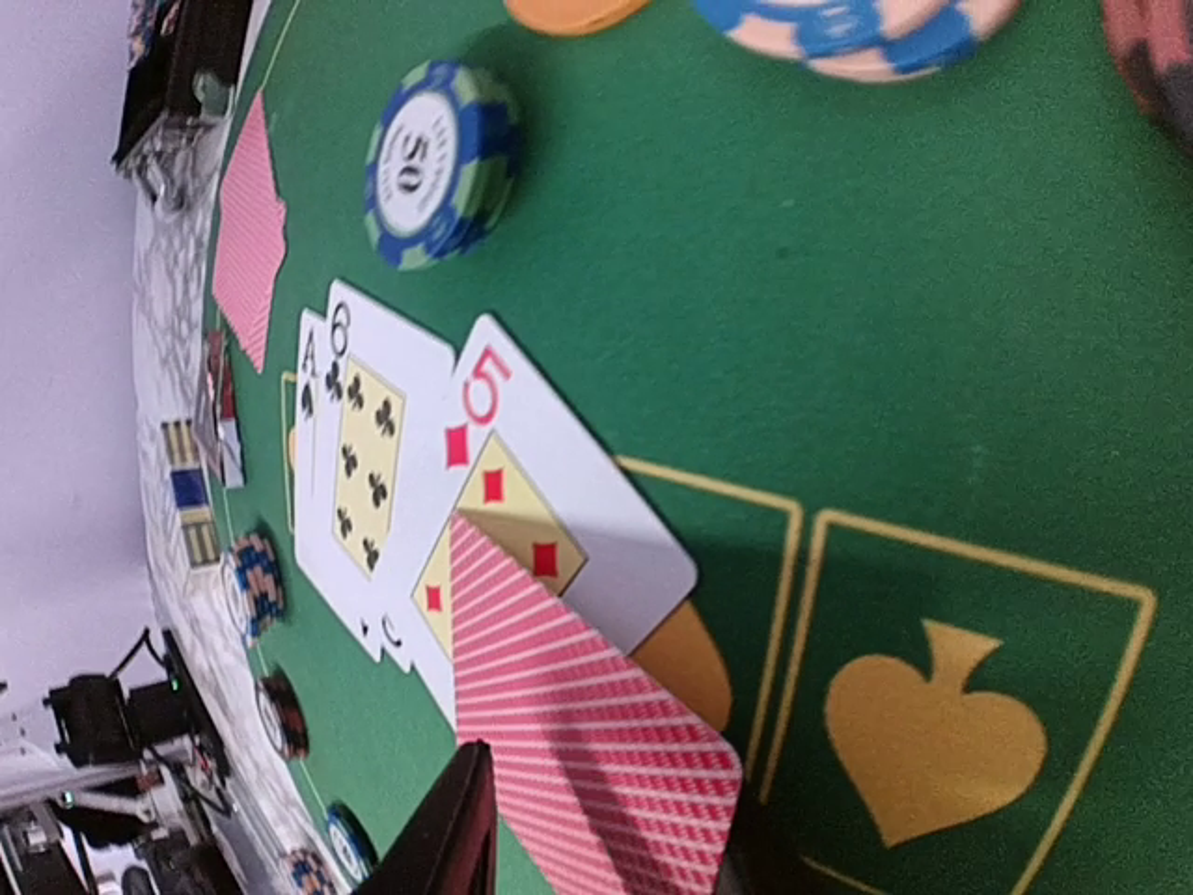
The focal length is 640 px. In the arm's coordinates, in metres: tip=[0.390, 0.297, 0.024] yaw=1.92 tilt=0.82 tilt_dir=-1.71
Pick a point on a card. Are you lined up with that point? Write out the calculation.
Card: at (619, 787)
Where the gripper would land, going straight down: (588, 767)
Gap right in the image ≈ 0.010 m
Gap up in the image ≈ 0.004 m
Image right, in the arm's axes = (cos(yaw), sin(yaw)) = (cos(1.92), sin(1.92)) = (-0.342, 0.940)
Image up, in the arm's axes = (-sin(yaw), cos(yaw)) = (-0.940, -0.342)
Move = gap right * image right + gap up * image up = 0.010 * (-0.342, 0.940) + 0.004 * (-0.940, -0.342) = (-0.007, 0.008) m
Goal = tip + move = (0.390, 0.297) + (-0.007, 0.008) = (0.383, 0.305) m
Distance to move = sqrt((-0.007)^2 + 0.008^2) = 0.011 m
Lined up (within 0.02 m)? 0.011 < 0.02, so yes
